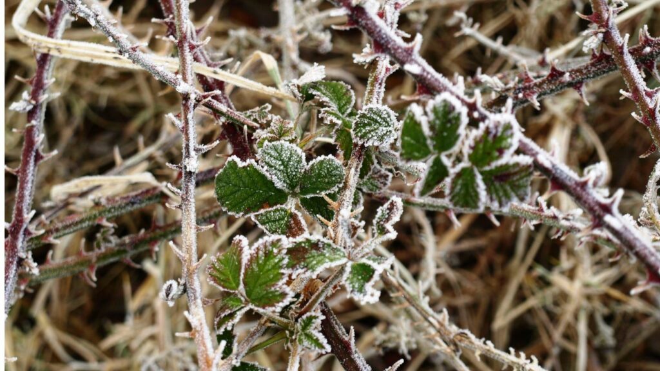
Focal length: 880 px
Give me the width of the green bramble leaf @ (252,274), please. 1.3 in.
